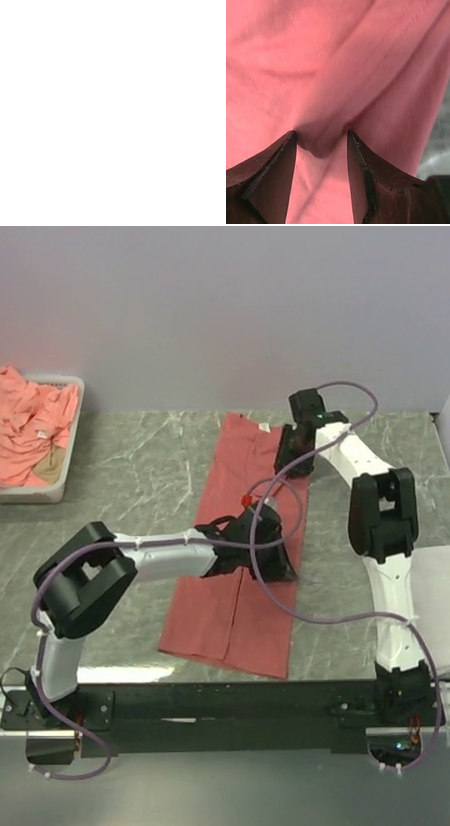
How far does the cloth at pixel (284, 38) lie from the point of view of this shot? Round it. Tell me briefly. Around 5 in.
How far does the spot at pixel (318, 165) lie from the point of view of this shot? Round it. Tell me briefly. Around 6 in.
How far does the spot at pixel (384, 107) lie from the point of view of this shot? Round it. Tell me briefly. Around 5 in.
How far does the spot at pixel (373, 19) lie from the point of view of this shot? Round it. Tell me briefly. Around 4 in.
